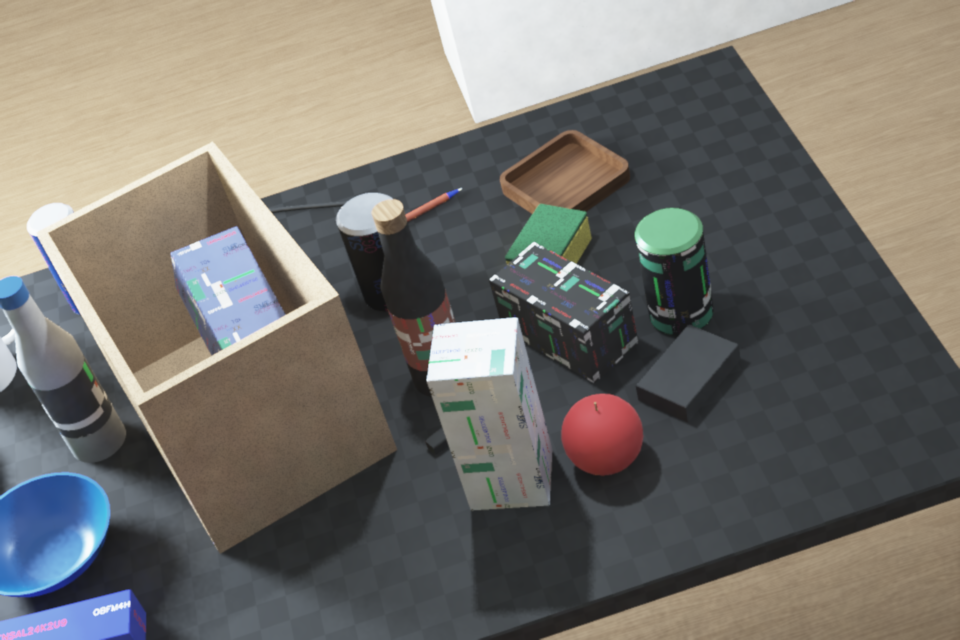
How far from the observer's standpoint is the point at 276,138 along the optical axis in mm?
3041

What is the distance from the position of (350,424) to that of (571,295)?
0.254 metres

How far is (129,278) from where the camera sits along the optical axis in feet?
5.134

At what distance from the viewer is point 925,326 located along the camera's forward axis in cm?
145.7

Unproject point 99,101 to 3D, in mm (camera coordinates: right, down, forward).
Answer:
(-837, -480, 3272)

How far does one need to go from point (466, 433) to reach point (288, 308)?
343mm

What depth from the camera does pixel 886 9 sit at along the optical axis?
2.928 m

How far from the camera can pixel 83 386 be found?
149.7 centimetres

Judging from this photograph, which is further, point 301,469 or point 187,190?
point 187,190

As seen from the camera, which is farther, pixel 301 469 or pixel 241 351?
pixel 301 469

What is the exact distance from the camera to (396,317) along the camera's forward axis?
145.1cm

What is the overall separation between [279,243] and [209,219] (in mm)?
188

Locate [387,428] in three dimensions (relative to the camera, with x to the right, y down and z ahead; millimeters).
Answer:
(-91, 106, 1460)

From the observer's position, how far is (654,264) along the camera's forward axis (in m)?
1.447

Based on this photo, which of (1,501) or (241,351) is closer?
(241,351)

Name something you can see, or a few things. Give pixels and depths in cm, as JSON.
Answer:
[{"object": "box", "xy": [566, 311], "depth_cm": 146.6}, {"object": "bottle", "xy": [410, 290], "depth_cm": 142.2}]

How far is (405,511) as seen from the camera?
1.428 metres

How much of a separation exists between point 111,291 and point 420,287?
35.8 centimetres
